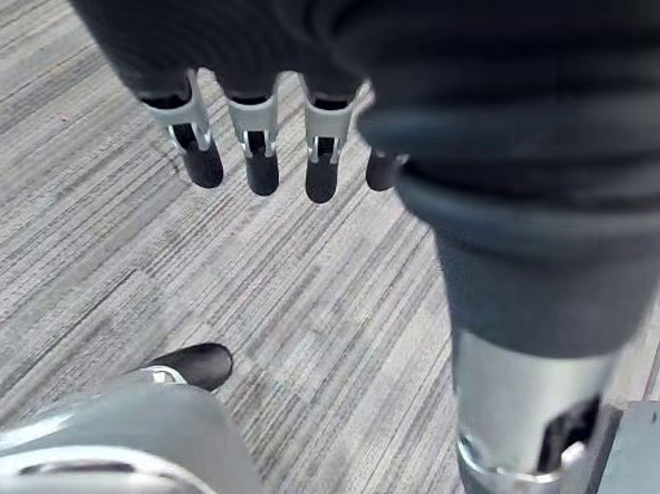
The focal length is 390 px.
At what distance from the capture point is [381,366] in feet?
1.710

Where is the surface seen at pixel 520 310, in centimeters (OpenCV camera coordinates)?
(3.1, 1.0, 6.4)

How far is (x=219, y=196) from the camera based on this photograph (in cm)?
52.6

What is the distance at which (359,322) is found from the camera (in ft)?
1.742

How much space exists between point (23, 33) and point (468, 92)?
0.672 metres

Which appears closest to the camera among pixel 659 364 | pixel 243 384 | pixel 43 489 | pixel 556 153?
pixel 556 153

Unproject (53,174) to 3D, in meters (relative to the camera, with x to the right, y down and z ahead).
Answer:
(-0.338, -0.088, 0.471)

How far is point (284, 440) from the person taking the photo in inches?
18.21

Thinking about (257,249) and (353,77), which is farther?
(257,249)

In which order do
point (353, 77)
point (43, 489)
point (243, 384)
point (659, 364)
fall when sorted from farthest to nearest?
point (659, 364), point (243, 384), point (43, 489), point (353, 77)

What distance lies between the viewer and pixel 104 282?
455 millimetres

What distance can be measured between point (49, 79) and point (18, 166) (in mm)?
126

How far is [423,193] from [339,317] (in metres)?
0.475

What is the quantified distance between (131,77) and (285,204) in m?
0.471

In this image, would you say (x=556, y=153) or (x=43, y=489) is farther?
(x=43, y=489)

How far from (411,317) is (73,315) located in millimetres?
427

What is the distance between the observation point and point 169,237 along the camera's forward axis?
491mm

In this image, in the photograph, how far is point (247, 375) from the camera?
1.547 ft

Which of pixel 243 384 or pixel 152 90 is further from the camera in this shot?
pixel 243 384

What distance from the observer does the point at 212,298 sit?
1.593 feet

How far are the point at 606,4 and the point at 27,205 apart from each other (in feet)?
1.861

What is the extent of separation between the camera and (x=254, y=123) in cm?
15.7

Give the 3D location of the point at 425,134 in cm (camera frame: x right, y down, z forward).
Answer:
(1.3, -1.5, 5.5)
